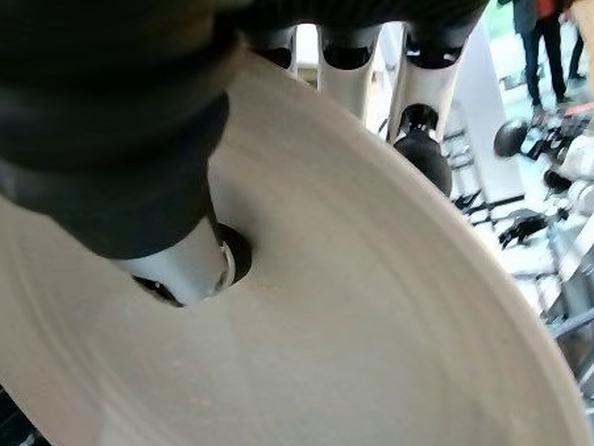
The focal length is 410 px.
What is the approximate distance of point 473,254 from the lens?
79 millimetres

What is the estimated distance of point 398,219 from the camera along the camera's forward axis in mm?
78

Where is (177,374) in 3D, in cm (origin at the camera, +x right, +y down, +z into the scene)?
(-5.2, 6.6, 17.5)

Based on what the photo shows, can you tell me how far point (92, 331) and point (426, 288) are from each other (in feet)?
0.449

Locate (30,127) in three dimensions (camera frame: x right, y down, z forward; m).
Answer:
(-0.035, -0.013, 0.055)

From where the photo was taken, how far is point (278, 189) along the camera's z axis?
8.9cm

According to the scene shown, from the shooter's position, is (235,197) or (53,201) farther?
(235,197)

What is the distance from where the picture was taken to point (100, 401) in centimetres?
18.3

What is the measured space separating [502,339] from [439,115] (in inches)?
2.95

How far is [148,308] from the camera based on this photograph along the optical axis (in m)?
0.157

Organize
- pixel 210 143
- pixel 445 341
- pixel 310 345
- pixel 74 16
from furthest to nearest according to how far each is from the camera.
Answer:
pixel 310 345 > pixel 445 341 > pixel 210 143 > pixel 74 16

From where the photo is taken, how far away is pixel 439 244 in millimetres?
79

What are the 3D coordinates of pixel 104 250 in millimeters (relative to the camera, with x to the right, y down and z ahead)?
(-34, 5, 72)

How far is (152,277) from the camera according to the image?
8.8cm

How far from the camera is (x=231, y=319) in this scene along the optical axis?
15.1 centimetres

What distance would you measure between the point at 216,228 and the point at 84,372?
0.391 feet

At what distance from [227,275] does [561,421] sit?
8.3cm

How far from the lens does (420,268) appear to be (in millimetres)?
85

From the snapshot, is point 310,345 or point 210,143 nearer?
point 210,143

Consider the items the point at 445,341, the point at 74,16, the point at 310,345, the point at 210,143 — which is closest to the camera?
the point at 74,16

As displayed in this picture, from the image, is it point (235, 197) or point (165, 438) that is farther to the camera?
point (165, 438)
